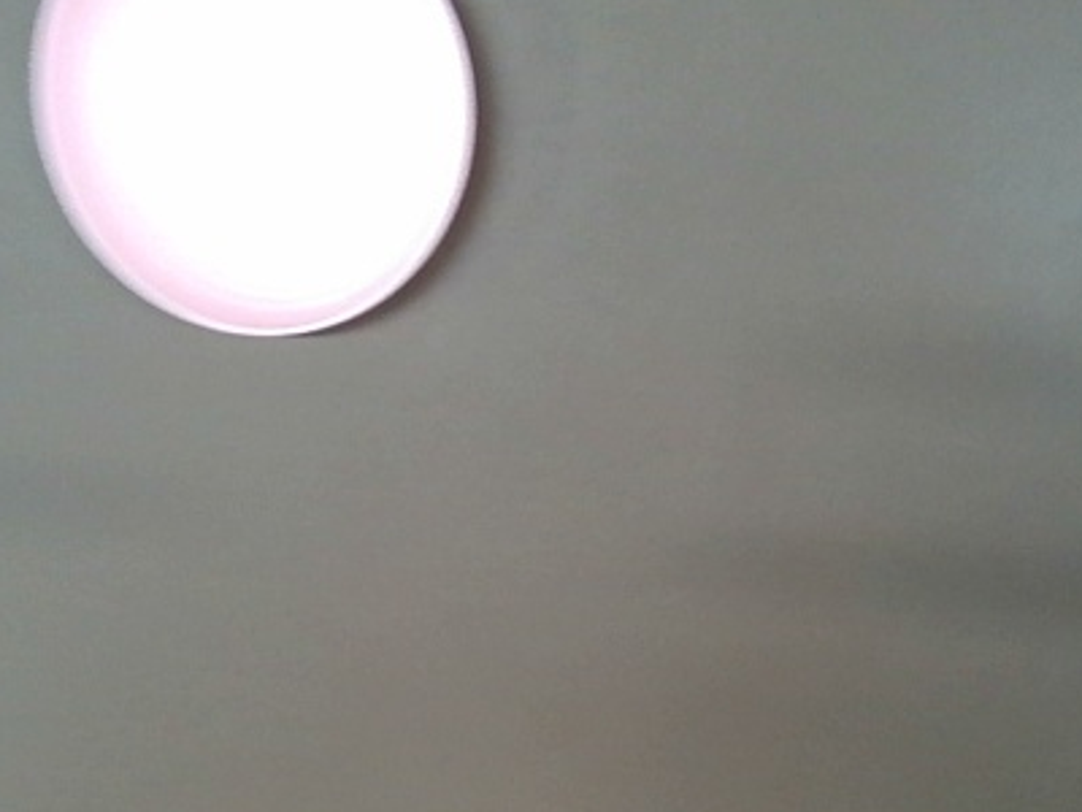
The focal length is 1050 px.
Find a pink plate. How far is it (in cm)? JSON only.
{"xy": [255, 106], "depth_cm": 47.9}
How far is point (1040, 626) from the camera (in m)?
0.53
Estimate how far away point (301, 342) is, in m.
0.52
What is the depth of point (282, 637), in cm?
56.5
